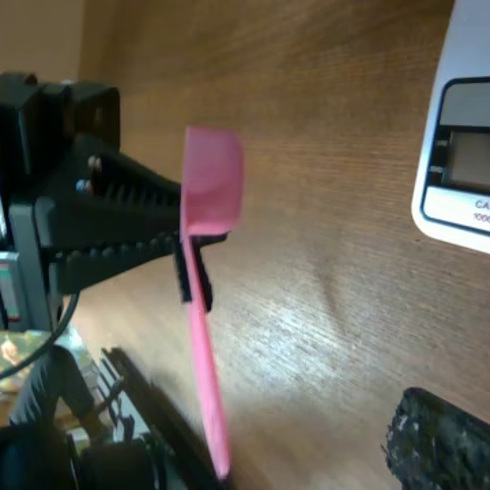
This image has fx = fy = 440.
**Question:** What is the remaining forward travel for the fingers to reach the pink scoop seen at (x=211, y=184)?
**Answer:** Roughly 91 millimetres.

